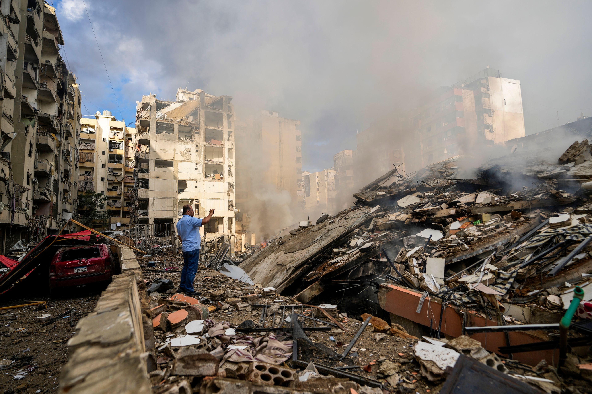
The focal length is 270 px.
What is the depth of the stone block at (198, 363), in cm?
207.8
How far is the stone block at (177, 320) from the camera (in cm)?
330.7
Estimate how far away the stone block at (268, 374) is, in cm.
210.7
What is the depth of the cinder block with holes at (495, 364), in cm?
236.1
